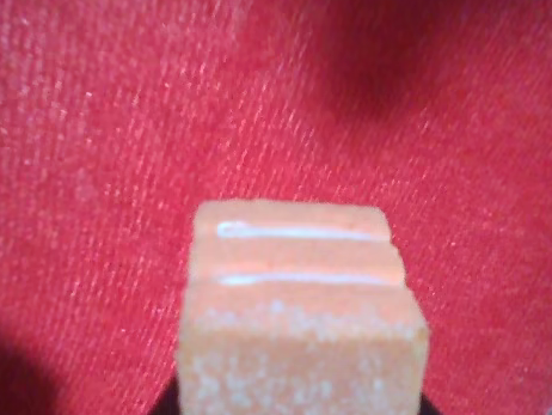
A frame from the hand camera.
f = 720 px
Prompt: Tell me the distance from the viewpoint to the block at (301, 355).
a: 0.078 m
b: 0.047 m
c: 0.129 m
Response: a

Prompt: What distance is pixel (106, 330) from the camera at?
a: 0.059 m
b: 0.228 m
c: 0.116 m
Response: b

Prompt: Distance of pixel (516, 377) from the lens?
a: 0.056 m
b: 0.261 m
c: 0.121 m
Response: b

Prompt: Range to pixel (466, 191)?
a: 0.424 m
b: 0.111 m
c: 0.217 m
Response: c

Prompt: Pixel (525, 156) and the block at (301, 355): distance?
a: 0.087 m
b: 0.155 m
Response: b

Prompt: I'd like the distance from the camera to pixel (123, 152).
a: 0.197 m
b: 0.316 m
c: 0.122 m
d: 0.076 m
Response: a

Prompt: Please estimate how far pixel (516, 377) lies from pixel (476, 139).
a: 0.043 m
b: 0.065 m
c: 0.100 m
d: 0.153 m
Response: c

Prompt: Depth estimate for pixel (28, 297), please.
a: 0.104 m
b: 0.217 m
c: 0.024 m
d: 0.050 m
Response: b

